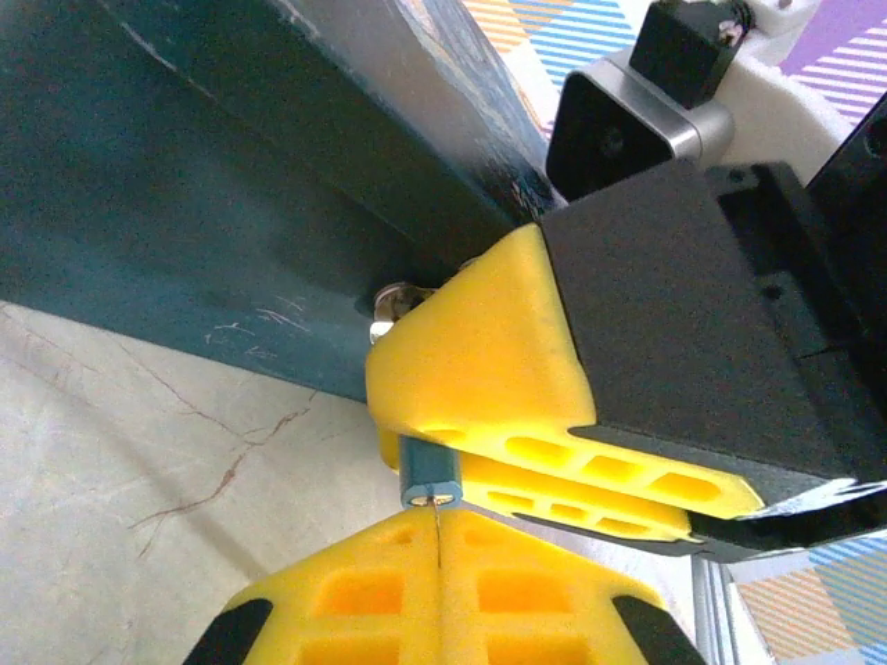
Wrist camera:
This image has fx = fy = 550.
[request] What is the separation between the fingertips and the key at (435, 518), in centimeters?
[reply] The key at (435, 518) is located 1.0 centimeters from the end effector's fingertips.
